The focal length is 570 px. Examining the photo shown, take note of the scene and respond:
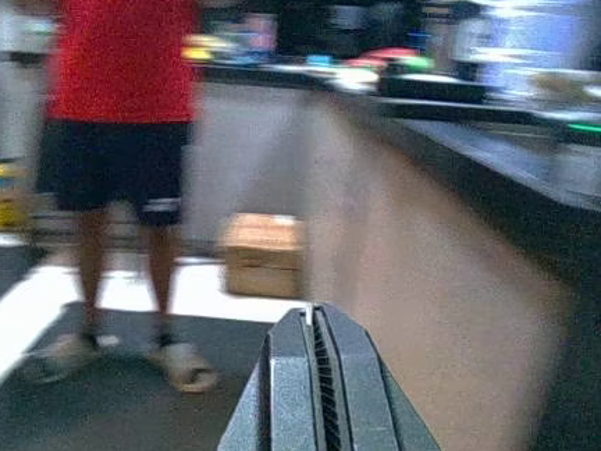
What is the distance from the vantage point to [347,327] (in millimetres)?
97

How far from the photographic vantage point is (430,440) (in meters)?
0.08

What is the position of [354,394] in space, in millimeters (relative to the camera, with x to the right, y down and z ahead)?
(8, 24, 81)

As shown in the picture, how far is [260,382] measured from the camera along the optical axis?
0.276ft

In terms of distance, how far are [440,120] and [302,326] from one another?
865 millimetres

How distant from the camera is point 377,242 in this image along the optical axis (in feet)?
3.33

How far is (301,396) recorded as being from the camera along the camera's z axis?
80mm

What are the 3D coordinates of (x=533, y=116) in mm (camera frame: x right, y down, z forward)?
(366, -171, 937)

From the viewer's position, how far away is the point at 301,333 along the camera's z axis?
0.313ft

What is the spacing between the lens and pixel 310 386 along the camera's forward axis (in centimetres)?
8.2

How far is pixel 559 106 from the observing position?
3.655 feet

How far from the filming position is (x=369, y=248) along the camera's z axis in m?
1.06

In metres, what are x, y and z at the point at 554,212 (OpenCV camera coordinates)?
(0.185, -0.009, 0.432)
